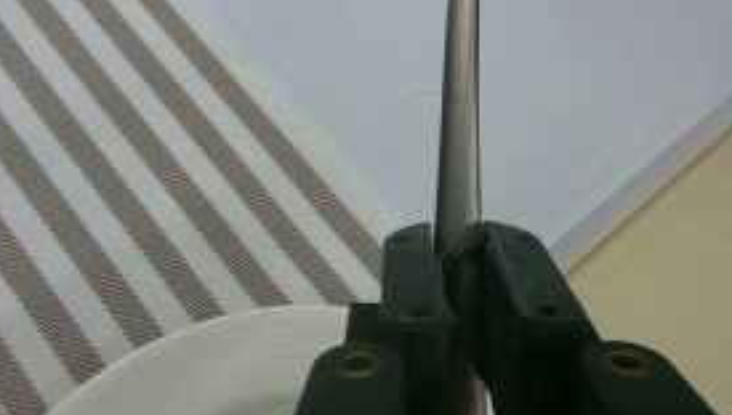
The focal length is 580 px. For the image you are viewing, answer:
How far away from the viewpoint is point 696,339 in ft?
0.824

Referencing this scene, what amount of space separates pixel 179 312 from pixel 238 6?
0.525 ft

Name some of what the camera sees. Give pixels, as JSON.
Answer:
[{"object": "fork", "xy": [459, 113]}]

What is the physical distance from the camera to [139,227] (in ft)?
0.810

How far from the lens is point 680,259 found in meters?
0.267

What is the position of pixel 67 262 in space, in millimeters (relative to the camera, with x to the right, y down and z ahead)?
(-118, 22, 237)

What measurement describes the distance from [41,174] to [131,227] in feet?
0.146

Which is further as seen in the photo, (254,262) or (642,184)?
(642,184)

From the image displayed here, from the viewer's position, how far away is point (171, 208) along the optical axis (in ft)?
0.827

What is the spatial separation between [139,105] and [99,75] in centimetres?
2.4

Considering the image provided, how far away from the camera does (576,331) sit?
0.070 meters

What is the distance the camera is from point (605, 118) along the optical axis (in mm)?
305

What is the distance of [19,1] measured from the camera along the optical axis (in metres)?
0.287

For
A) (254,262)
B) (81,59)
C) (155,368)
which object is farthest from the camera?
(81,59)

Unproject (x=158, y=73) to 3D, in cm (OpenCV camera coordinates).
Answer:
(-9.6, -6.2, 28.0)

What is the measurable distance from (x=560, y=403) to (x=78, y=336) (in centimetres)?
20.5

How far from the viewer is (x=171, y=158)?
10.33 inches

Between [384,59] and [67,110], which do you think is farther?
[384,59]
